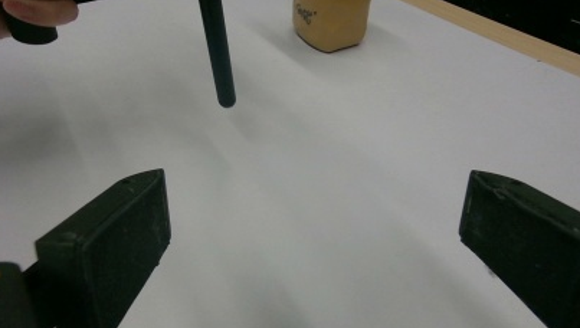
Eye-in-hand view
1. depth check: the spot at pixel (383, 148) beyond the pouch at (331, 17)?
No.
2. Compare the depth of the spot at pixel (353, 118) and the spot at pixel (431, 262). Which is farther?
The spot at pixel (353, 118).
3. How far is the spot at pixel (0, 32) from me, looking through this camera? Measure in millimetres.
205 millimetres.
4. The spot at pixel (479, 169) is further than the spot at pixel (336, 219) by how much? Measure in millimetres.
29 millimetres.
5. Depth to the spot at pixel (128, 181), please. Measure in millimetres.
83 millimetres.
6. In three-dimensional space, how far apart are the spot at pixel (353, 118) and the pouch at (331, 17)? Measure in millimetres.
112 millimetres.
